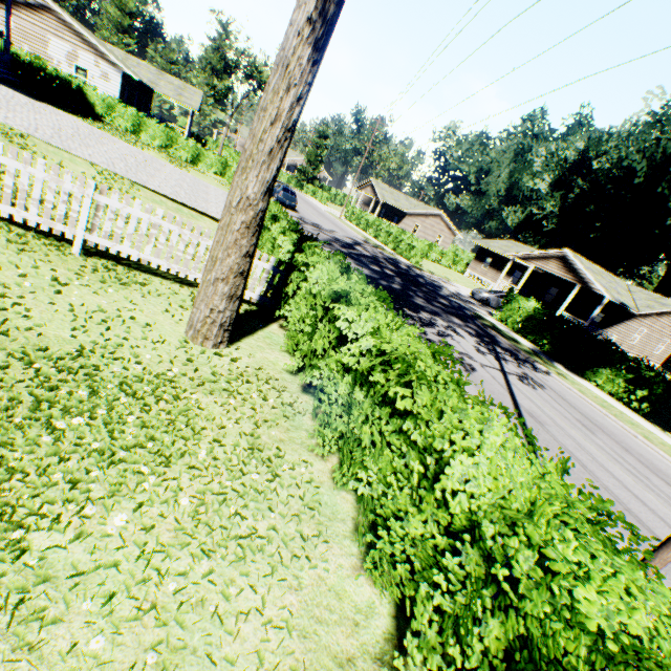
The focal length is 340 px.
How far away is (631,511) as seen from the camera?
723cm

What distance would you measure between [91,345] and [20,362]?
855 mm

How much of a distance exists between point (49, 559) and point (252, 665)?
1777 mm

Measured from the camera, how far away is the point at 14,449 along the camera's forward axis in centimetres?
312

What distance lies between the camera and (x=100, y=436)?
3678 mm

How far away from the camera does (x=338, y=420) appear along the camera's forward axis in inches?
186

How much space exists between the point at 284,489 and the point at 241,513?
0.69 m

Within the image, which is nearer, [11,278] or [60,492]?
[60,492]

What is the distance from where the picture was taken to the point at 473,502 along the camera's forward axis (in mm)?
2588

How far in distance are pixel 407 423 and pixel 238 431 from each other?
2524mm

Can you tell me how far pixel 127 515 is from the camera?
314cm

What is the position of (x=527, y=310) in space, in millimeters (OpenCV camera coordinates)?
(11997, -1536, 20922)

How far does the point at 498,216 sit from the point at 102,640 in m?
91.7

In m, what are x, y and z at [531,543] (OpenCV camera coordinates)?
(1.35, 1.43, 2.31)

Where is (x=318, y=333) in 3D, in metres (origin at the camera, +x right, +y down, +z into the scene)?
(-0.29, -0.03, 5.55)

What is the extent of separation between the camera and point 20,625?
7.41 feet

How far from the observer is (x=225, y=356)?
6.07 meters

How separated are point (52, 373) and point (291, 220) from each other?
9287mm

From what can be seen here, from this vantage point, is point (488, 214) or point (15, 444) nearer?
point (15, 444)

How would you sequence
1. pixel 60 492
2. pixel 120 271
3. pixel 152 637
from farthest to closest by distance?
pixel 120 271 > pixel 60 492 > pixel 152 637

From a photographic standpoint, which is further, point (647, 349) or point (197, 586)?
point (647, 349)

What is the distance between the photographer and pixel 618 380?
1600cm

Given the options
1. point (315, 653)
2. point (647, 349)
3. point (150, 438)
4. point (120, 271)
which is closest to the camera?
point (315, 653)
